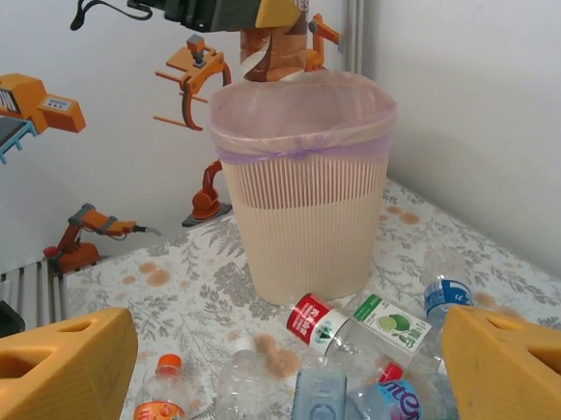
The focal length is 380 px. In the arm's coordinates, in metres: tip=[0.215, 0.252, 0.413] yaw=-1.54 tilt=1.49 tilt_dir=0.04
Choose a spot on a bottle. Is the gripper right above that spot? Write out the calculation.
Bottle: pixel (274, 39)
Where the gripper would land: below the picture
Error right in the picture ≈ -0.010 m
Error up in the picture ≈ 0.283 m
Picture right, in the arm's axes = (cos(yaw), sin(yaw)) = (cos(-1.54), sin(-1.54)) = (0.031, -1.000)
Picture up, in the arm's axes = (-sin(yaw), cos(yaw)) = (1.000, 0.031)
Move = error right × picture right + error up × picture up = -0.010 × (0.031, -1.000) + 0.283 × (1.000, 0.031) = (0.283, 0.019) m
Target = tip + move = (0.215, 0.252) + (0.283, 0.019) = (0.498, 0.271) m
Distance to move = √(0.283² + 0.019²) = 0.284 m
Lined up (within 0.02 m)? 0.284 ≥ 0.02, so no
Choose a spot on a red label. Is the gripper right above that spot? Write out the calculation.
Red label: pixel (310, 318)
Where the gripper would land: below the picture
Error right in the picture ≈ 0.013 m
Error up in the picture ≈ 0.279 m
Picture right, in the arm's axes = (cos(yaw), sin(yaw)) = (cos(-1.54), sin(-1.54)) = (0.031, -1.000)
Picture up, in the arm's axes = (-sin(yaw), cos(yaw)) = (1.000, 0.031)
Move = error right × picture right + error up × picture up = 0.013 × (0.031, -1.000) + 0.279 × (1.000, 0.031) = (0.279, -0.004) m
Target = tip + move = (0.215, 0.252) + (0.279, -0.004) = (0.494, 0.248) m
Distance to move = √(0.279² + (-0.004)²) = 0.279 m
Lined up (within 0.02 m)? 0.279 ≥ 0.02, so no
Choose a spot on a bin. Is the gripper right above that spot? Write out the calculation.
Bin: pixel (305, 209)
Where the gripper would land: below the picture
Error right in the picture ≈ 0.013 m
Error up in the picture ≈ 0.342 m
Picture right, in the arm's axes = (cos(yaw), sin(yaw)) = (cos(-1.54), sin(-1.54)) = (0.031, -1.000)
Picture up, in the arm's axes = (-sin(yaw), cos(yaw)) = (1.000, 0.031)
Move = error right × picture right + error up × picture up = 0.013 × (0.031, -1.000) + 0.342 × (1.000, 0.031) = (0.342, -0.002) m
Target = tip + move = (0.215, 0.252) + (0.342, -0.002) = (0.557, 0.250) m
Distance to move = √(0.342² + (-0.002)²) = 0.342 m
Lined up (within 0.02 m)? 0.342 ≥ 0.02, so no
